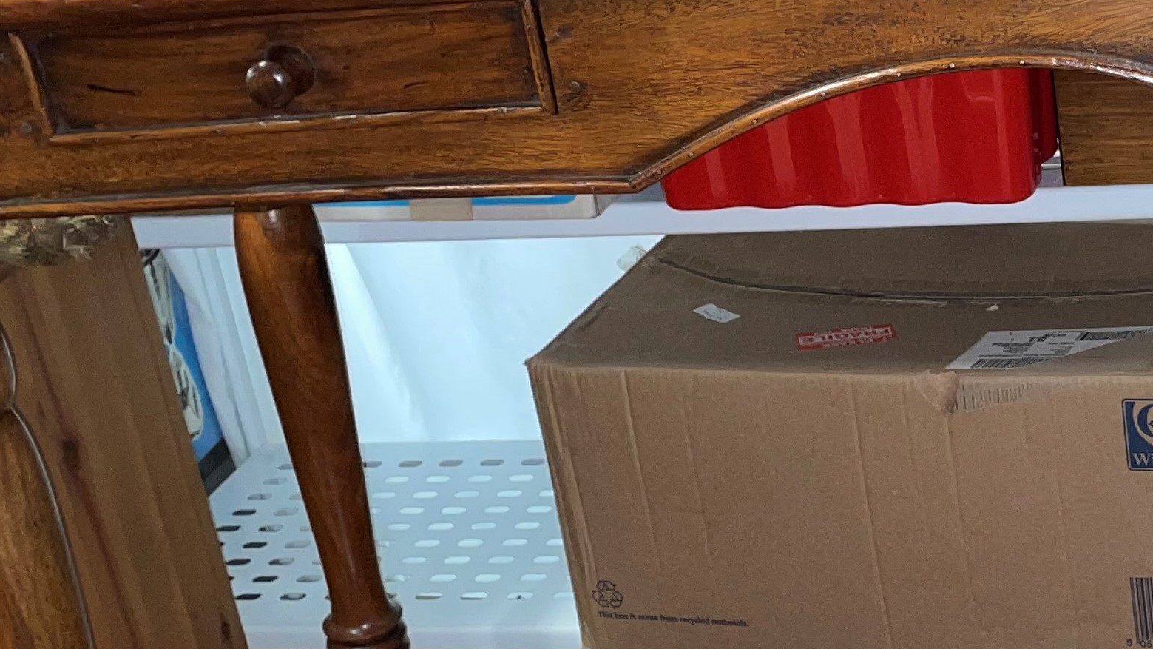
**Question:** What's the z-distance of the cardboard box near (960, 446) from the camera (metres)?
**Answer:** Looks like 2.48 metres.

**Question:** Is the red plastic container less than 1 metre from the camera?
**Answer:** No.

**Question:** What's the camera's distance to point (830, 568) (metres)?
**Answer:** The depth is 2.56 metres.

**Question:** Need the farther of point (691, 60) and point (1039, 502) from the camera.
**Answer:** Point (1039, 502) is further.

